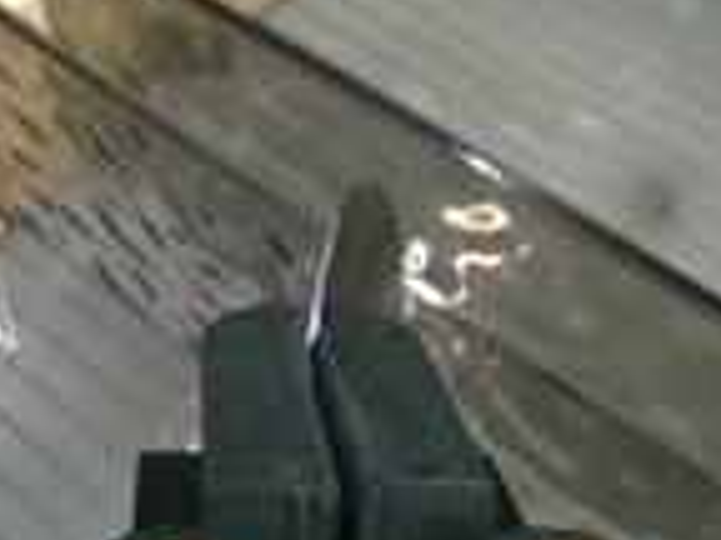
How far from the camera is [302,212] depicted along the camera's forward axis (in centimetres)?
17.0

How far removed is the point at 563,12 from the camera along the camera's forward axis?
30.3 cm

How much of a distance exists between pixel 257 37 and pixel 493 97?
0.350 feet

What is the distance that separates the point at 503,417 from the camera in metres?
0.173

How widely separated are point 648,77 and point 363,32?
0.073 metres

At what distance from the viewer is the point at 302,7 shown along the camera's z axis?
0.979ft

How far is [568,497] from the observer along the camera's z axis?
17.6cm

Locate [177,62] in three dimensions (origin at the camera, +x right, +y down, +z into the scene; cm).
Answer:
(-3.5, -4.0, 20.7)

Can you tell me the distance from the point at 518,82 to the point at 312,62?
4.42 inches

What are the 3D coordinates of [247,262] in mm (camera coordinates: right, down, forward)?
(-21, -1, 194)

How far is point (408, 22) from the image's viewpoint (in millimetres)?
298

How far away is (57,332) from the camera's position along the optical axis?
9.29 inches

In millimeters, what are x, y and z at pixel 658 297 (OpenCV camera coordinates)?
(43, 4, 168)

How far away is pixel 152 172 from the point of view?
193 mm

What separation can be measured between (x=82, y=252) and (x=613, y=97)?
0.139m

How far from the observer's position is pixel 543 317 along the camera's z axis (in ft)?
0.601

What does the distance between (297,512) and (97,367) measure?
16.3 centimetres
